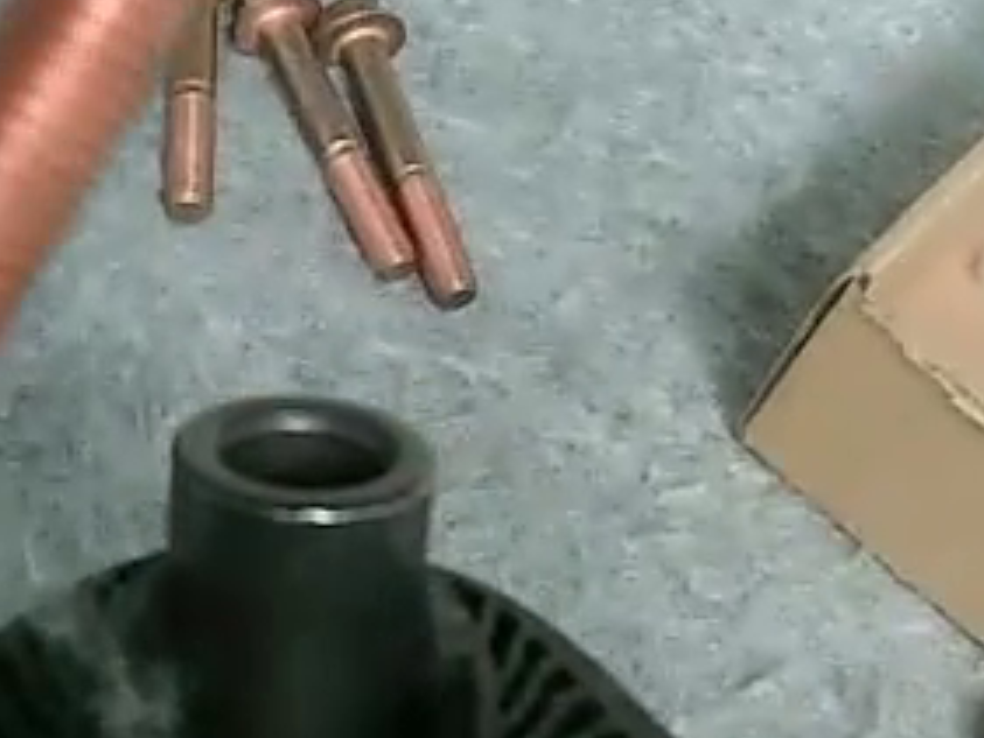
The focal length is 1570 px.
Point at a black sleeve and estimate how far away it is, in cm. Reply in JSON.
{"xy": [302, 634], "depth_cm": 10.5}
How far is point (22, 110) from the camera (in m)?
0.082
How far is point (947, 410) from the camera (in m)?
0.262
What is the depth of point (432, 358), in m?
0.303
